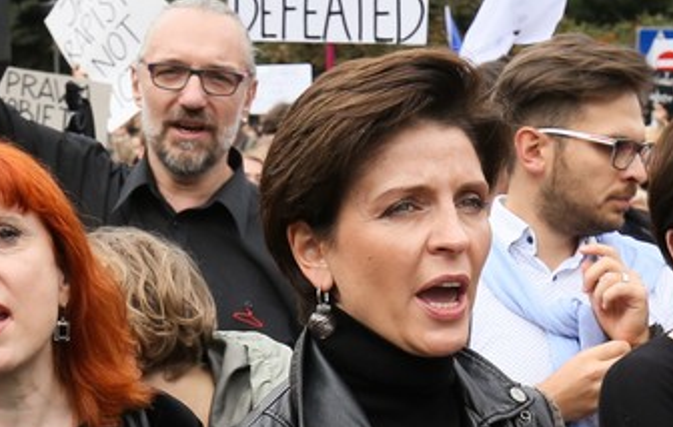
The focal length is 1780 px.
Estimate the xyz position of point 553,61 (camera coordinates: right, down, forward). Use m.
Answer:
(0.52, -0.37, 4.32)

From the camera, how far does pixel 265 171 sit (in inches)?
103

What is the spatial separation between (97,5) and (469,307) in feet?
24.0

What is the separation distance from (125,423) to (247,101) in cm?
178

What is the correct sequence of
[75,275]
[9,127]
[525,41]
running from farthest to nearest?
[525,41]
[9,127]
[75,275]

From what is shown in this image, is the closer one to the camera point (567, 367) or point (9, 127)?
point (567, 367)

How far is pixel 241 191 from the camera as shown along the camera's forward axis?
4.67m

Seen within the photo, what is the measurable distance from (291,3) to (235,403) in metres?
3.35

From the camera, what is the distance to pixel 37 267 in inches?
119

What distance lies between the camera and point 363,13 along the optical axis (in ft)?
22.0

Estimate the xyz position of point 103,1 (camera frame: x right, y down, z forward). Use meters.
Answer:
(-1.26, -1.15, 9.56)

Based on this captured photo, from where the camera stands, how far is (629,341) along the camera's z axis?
3.92m

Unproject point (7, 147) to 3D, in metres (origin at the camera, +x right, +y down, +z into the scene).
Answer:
(-0.59, -0.12, 3.16)

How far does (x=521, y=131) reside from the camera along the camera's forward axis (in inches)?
168

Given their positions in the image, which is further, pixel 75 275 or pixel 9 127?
pixel 9 127

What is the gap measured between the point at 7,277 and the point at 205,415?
813 mm

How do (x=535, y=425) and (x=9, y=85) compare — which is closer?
(x=535, y=425)

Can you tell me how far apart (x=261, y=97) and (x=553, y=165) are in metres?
10.4

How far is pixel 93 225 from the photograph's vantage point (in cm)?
484

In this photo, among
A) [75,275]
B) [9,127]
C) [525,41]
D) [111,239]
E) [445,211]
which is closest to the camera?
[445,211]

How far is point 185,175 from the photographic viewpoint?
181 inches

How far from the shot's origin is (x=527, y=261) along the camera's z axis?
4.16m

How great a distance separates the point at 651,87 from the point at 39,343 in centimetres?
196
